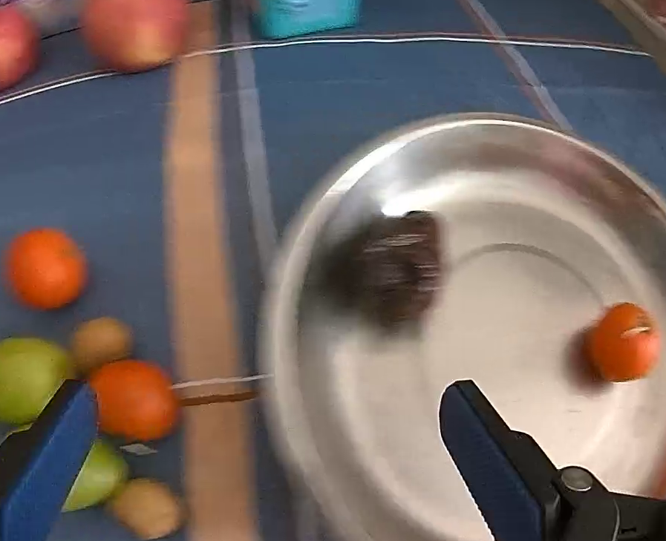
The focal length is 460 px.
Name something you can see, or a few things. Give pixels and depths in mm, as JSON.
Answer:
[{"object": "small orange", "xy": [624, 342], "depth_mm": 167}]

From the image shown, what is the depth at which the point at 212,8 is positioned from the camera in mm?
313

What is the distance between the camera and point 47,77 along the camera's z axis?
0.269 meters

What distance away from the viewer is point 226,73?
26.4 cm

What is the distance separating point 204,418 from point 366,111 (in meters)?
0.184

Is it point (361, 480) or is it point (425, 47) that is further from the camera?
point (425, 47)

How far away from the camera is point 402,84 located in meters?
0.265

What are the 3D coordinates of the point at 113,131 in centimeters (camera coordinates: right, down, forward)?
(-12.8, -8.3, 23.7)

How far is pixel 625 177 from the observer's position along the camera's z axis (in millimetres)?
208

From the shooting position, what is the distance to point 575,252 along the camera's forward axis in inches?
8.60

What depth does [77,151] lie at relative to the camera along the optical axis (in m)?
0.231

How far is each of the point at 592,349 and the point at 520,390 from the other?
4.0 centimetres

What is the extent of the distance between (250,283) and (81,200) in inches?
4.21

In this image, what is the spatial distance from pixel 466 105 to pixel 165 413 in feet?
0.779

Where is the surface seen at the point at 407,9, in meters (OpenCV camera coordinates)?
(0.066, -0.204, 0.316)

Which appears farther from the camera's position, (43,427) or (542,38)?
(542,38)

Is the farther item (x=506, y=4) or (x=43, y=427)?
(x=506, y=4)

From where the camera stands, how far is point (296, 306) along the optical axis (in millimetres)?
169
